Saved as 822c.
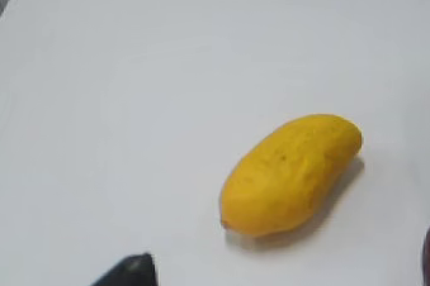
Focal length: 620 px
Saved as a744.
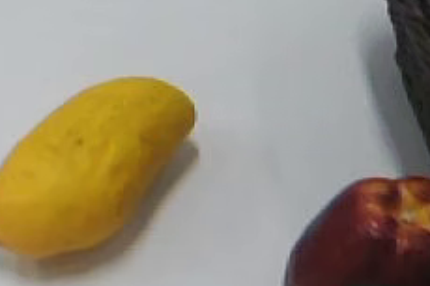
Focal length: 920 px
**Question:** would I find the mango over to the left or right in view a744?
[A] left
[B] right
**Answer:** [A]

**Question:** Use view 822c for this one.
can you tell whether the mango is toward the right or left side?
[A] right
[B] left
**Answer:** [A]

